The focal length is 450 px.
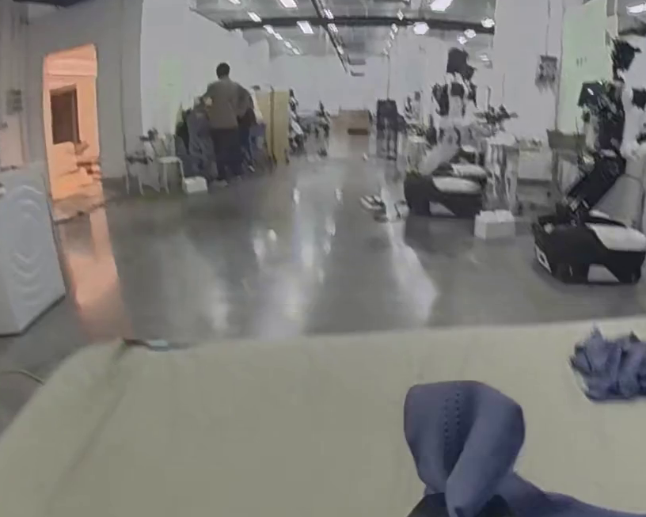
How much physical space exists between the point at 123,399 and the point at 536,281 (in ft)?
7.81

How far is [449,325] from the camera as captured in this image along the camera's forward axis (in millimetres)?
2068

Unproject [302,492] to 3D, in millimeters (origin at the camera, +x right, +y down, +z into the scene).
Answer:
(-45, 329, 596)

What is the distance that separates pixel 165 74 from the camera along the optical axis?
6.81 metres

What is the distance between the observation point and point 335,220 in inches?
161.44

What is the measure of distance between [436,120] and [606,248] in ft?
7.12

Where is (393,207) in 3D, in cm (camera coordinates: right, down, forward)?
(66.9, -49.8, 435.5)

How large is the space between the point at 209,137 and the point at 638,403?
6397 mm

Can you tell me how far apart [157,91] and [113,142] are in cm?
103.3

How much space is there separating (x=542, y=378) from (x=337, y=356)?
436mm

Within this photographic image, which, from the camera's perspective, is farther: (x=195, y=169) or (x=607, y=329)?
(x=195, y=169)

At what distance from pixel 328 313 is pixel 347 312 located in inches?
3.96

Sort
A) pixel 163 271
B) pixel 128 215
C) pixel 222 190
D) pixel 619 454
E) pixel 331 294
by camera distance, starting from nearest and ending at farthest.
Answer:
pixel 619 454, pixel 331 294, pixel 163 271, pixel 128 215, pixel 222 190

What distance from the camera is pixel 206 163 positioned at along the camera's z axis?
6396 mm

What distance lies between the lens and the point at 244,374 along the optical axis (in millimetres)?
922

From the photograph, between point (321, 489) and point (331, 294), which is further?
point (331, 294)

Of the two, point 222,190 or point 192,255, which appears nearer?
point 192,255

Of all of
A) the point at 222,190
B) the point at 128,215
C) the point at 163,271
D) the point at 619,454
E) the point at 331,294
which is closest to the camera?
the point at 619,454

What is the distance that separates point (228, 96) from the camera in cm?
612.7

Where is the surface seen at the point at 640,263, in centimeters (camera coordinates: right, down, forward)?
(194.9, -0.9, 230.3)

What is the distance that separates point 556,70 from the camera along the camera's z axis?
526.2 centimetres

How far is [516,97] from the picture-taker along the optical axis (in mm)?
5521

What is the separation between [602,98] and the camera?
2222mm
